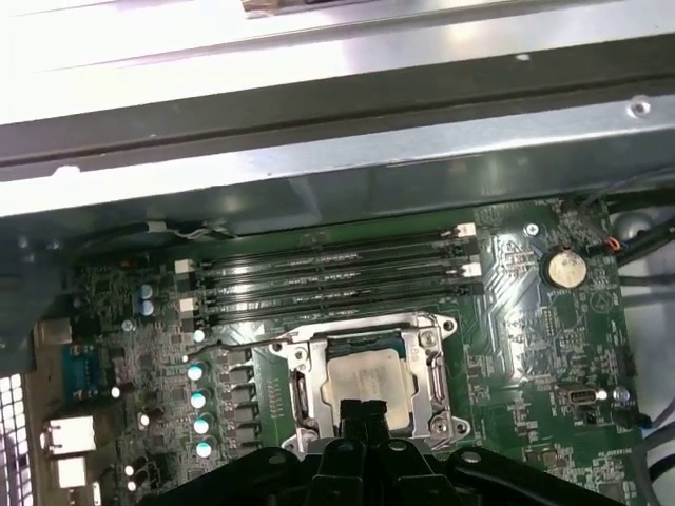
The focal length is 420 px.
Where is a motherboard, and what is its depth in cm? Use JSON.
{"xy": [477, 318], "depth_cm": 22.7}
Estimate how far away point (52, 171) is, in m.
0.085
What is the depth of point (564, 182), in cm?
19.3
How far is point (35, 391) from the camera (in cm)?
20.2
